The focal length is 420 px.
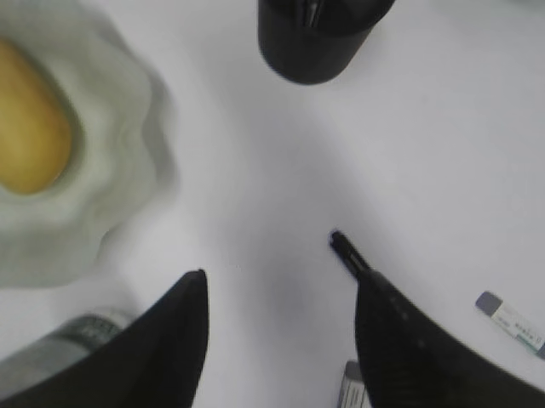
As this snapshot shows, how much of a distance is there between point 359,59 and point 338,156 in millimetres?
79

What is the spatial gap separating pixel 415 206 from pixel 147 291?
0.216m

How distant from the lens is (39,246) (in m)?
0.305

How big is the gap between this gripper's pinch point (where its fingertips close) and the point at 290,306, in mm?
209

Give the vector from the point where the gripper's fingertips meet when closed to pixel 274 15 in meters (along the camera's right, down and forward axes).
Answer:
(-0.001, -0.135, 0.130)

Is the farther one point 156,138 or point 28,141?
point 156,138

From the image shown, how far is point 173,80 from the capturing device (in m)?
0.322

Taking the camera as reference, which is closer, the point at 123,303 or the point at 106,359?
the point at 106,359

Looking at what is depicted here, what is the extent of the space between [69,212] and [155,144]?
7.8 cm

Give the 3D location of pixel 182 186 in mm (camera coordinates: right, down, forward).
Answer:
(-69, -2, 319)

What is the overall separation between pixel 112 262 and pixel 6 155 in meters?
0.103

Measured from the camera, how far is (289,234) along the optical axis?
323 millimetres

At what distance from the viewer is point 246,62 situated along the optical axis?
0.326 m

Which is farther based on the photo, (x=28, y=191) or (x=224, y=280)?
(x=224, y=280)

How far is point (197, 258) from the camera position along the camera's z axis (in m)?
0.318

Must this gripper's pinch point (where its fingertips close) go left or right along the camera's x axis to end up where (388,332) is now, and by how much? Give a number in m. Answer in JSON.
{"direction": "right", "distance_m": 0.023}

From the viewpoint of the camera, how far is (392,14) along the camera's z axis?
335mm

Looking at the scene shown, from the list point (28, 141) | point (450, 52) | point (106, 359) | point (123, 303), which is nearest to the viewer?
point (106, 359)

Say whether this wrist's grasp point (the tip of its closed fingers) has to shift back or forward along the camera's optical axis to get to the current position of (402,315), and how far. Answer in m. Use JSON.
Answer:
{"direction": "back", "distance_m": 0.030}

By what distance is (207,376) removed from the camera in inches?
12.42

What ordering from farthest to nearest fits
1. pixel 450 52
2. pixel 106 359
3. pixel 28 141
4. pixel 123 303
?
1. pixel 450 52
2. pixel 123 303
3. pixel 28 141
4. pixel 106 359

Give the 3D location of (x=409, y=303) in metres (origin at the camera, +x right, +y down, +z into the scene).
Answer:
(0.032, 0.027, 0.098)

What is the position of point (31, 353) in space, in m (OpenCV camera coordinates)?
(-0.127, 0.086, 0.221)

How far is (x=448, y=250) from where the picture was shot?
33.0 cm

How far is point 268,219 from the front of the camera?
322 mm

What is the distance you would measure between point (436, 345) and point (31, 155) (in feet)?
0.873
